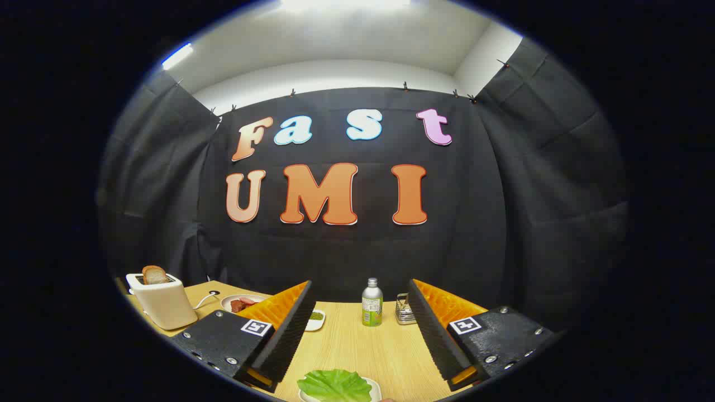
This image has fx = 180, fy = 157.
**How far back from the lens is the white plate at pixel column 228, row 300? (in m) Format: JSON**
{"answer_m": 0.466}

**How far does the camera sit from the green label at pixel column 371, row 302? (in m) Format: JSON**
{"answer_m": 0.445}

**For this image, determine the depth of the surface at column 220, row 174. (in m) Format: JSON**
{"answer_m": 0.966}

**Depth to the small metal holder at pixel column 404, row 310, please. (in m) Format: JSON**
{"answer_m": 0.459}

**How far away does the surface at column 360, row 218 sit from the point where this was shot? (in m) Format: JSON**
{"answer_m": 0.836}

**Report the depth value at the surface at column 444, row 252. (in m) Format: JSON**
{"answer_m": 0.798}

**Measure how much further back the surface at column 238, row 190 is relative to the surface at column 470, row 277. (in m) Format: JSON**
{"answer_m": 0.196}

